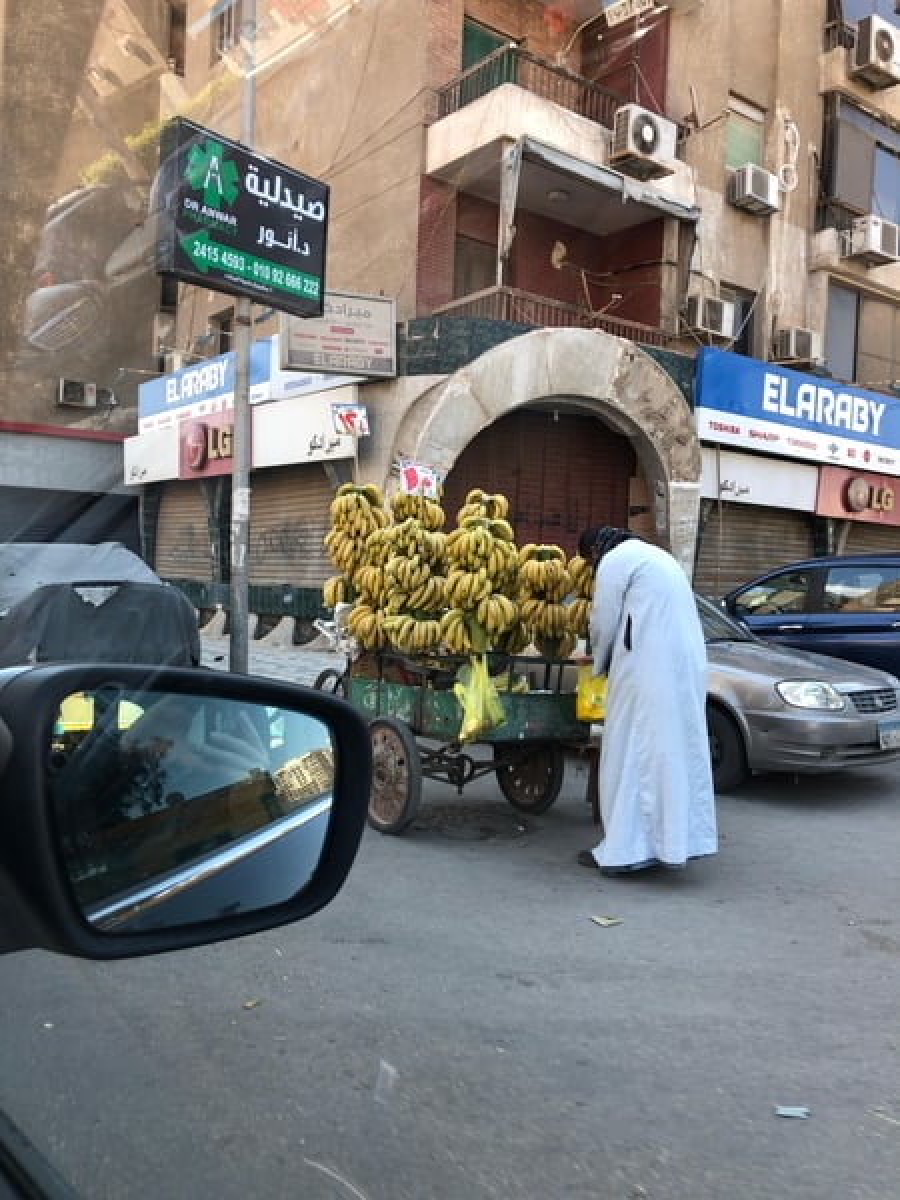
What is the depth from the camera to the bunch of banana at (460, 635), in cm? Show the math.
Edges: (462, 610), (463, 655)
Physical size across the line of sight ≈ 25.1 cm
Size in pixels = √((463 - 462)² + (655 - 610)²) = 45 px
Focal length ≈ 970 px
Depth = focal length × physical size / size in pixels = 970 × 25.1 / 45 = 541.0 cm
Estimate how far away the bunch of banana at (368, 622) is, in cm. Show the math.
Edges: (363, 601), (363, 649)
Physical size across the line of sight ≈ 28.8 cm
Size in pixels = 649 - 601 = 48 px
Depth = focal length × physical size / size in pixels = 970 × 28.8 / 48 = 582.0 cm
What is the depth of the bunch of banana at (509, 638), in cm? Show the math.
Edges: (493, 650), (524, 622)
Physical size across the line of sight ≈ 24.2 cm
Size in pixels = √((524 - 493)² + (650 - 622)²) = 42 px
Depth = focal length × physical size / size in pixels = 970 × 24.2 / 42 = 558.9 cm
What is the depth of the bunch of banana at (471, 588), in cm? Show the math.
Edges: (444, 588), (492, 588)
Physical size across the line of sight ≈ 26.5 cm
Size in pixels = 492 - 444 = 48 px
Depth = focal length × physical size / size in pixels = 970 × 26.5 / 48 = 535.5 cm
